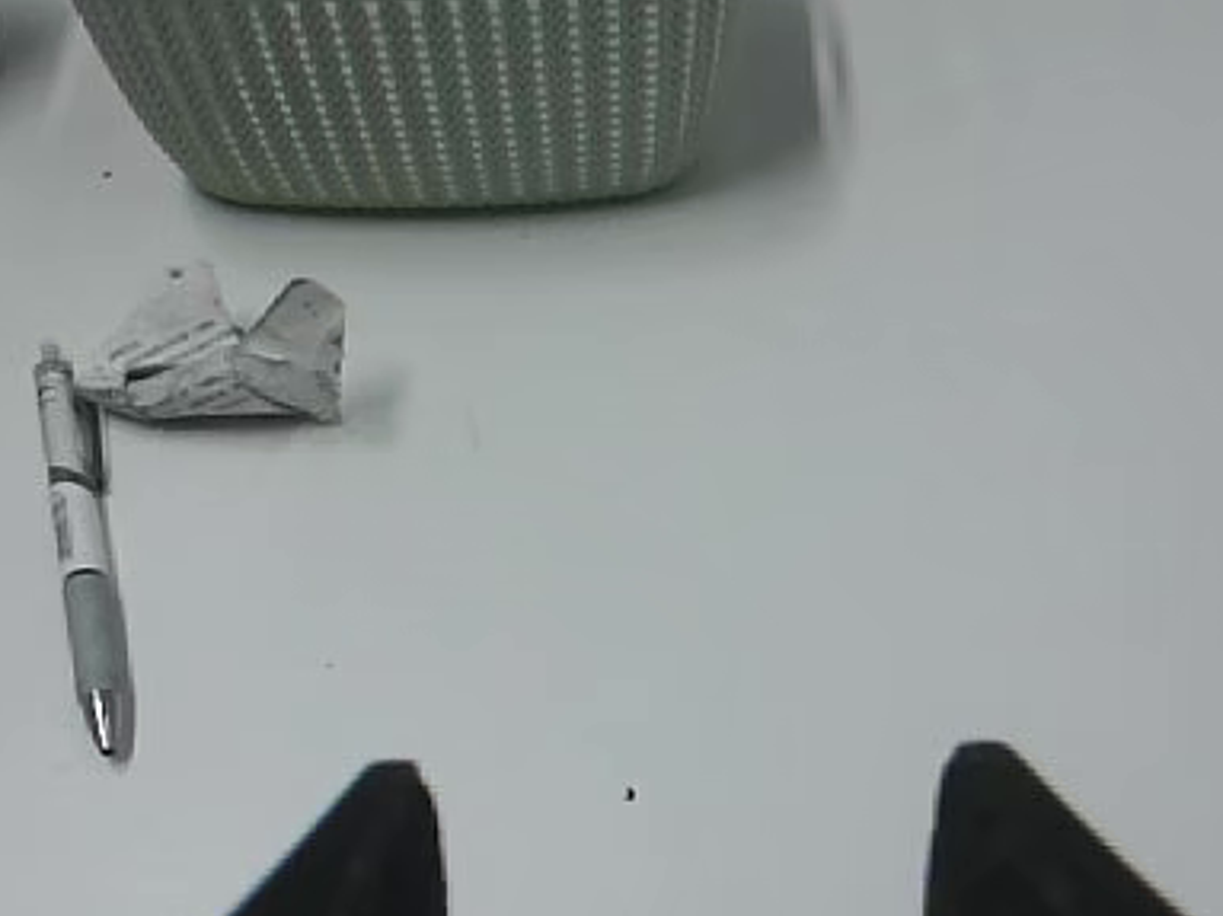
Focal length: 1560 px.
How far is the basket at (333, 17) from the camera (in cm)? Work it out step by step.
Real span ≈ 18.5 cm
Opposite edges: (84, 20), (732, 20)
Span in the image = 732 − 84 = 648 px
Depth = focal length × real span ÷ span in the image = 1560 × 18.5 ÷ 648 = 44.5 cm
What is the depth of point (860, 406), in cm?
44.7
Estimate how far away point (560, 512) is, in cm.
42.6
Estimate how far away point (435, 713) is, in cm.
38.7
